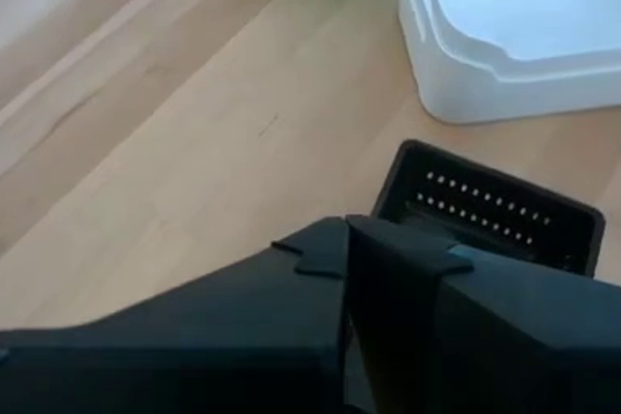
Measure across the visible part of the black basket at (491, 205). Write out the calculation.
Physical span ≈ 11.8 cm
Opposite edges: (387, 176), (600, 240)
Apparent span = √((600 - 387)² + (240 - 176)²) = 222 px
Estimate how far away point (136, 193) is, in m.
0.382
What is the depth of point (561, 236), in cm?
30.2
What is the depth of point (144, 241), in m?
0.368
